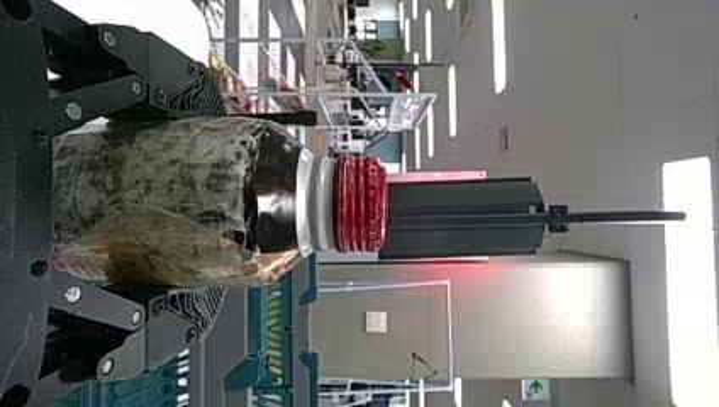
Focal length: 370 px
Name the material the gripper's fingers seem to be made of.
Black plastic or metal

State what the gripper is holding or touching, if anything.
The gripper is holding a bottle with a red ribbed cap.

How far does the crate at x=306, y=338 lie from the point of view of this shot in m? Tell me briefly.
Approximately 0.58 m.

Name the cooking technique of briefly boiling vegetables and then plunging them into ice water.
Blanching

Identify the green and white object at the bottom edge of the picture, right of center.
A sign with an arrow

